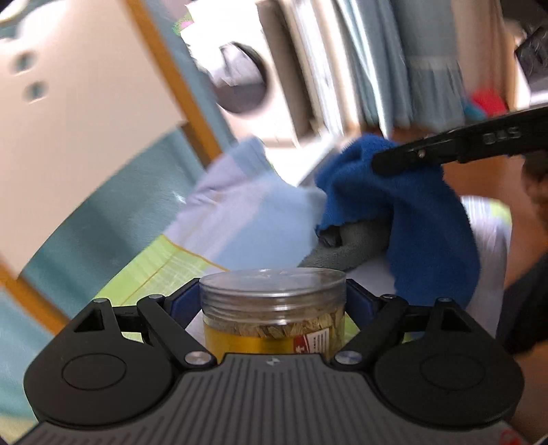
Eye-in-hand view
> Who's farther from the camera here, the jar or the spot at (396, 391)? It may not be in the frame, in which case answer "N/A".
The jar is deeper.
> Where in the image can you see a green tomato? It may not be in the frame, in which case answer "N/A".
N/A
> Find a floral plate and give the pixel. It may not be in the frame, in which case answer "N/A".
N/A
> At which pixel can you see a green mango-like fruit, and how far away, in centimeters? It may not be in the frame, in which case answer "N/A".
N/A
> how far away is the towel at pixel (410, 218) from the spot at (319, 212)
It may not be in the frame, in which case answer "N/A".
Roughly 14.8 centimeters in a straight line.
